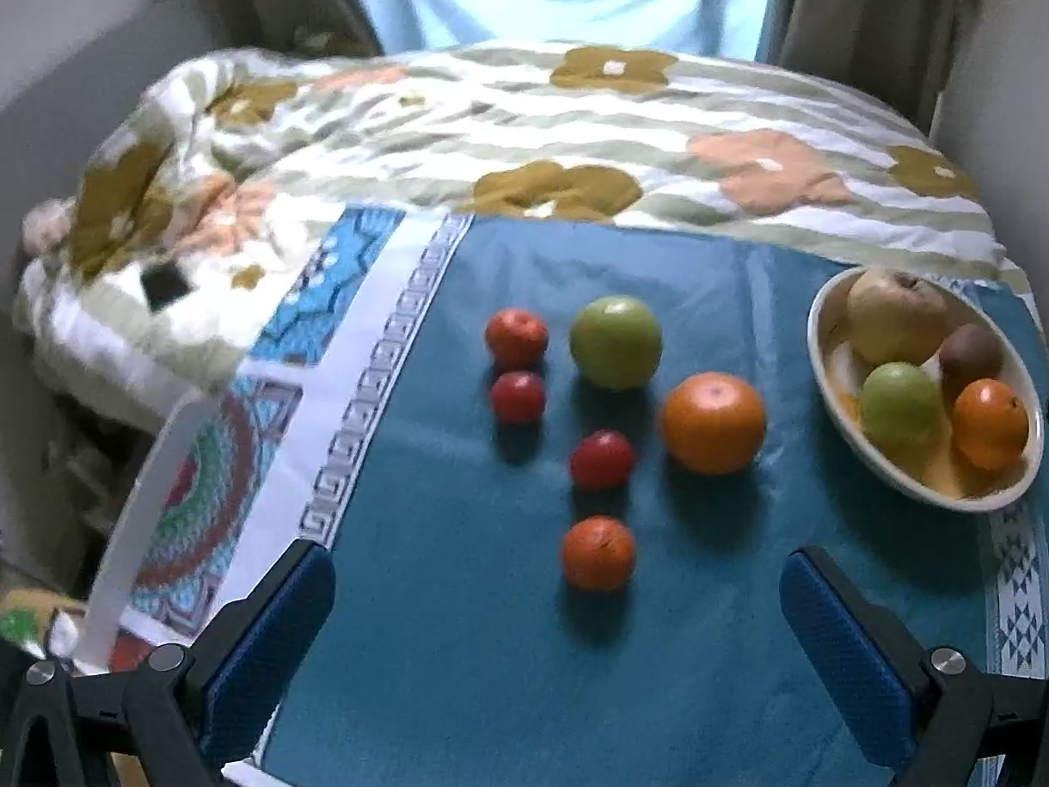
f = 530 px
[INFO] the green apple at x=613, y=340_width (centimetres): 5.2
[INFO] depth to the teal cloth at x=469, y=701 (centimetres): 21.6
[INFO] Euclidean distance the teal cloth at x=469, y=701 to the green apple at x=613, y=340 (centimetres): 20.1
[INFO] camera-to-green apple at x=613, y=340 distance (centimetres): 28.7
